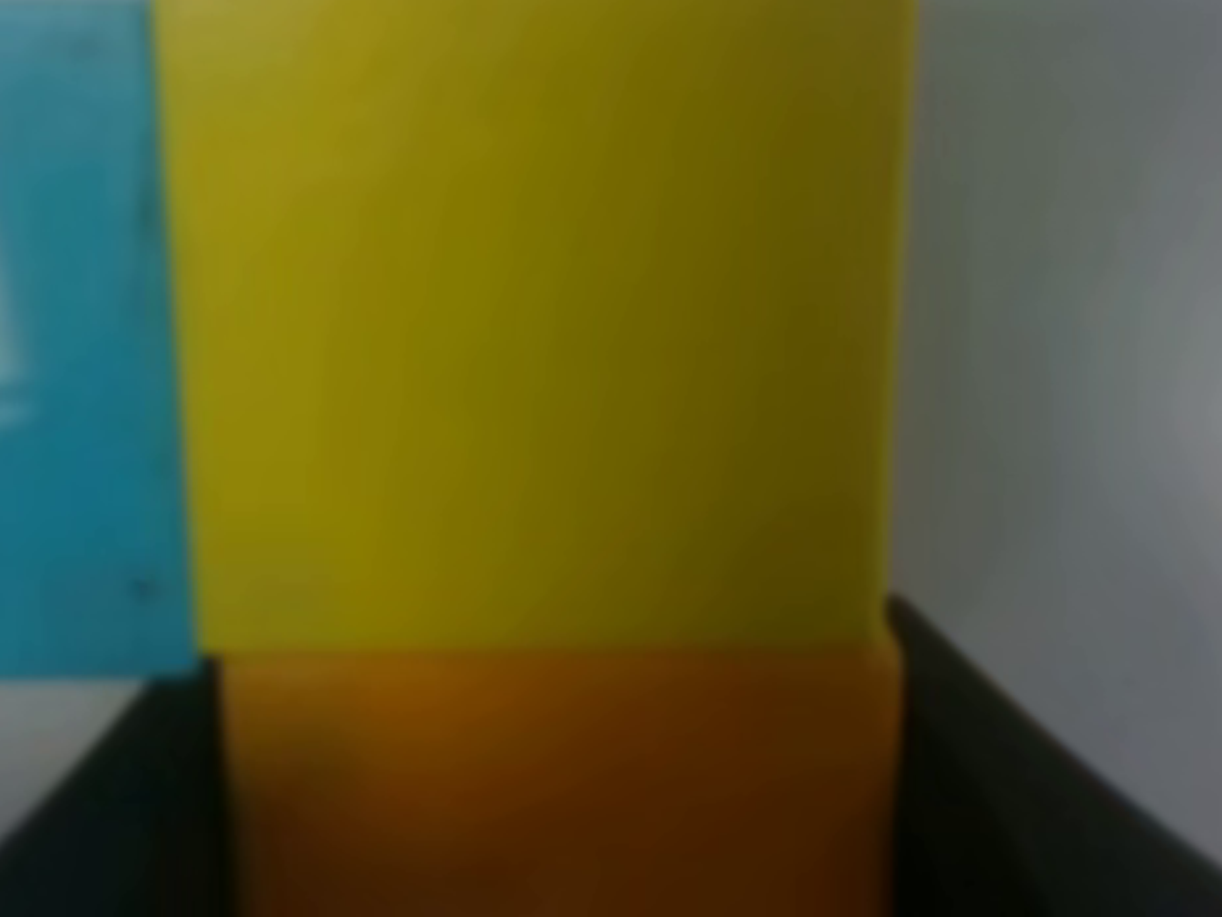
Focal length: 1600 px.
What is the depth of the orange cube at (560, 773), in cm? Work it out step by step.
Actual size ≈ 4.2 cm
Opposite edges: (230, 773), (894, 773)
Size in the image = 894 - 230 = 664 px
Distance = focal length · actual size / size in the image = 1600 · 4.2 / 664 = 10.1 cm
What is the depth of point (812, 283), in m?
0.093
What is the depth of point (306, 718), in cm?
10.1
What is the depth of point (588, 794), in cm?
10.2
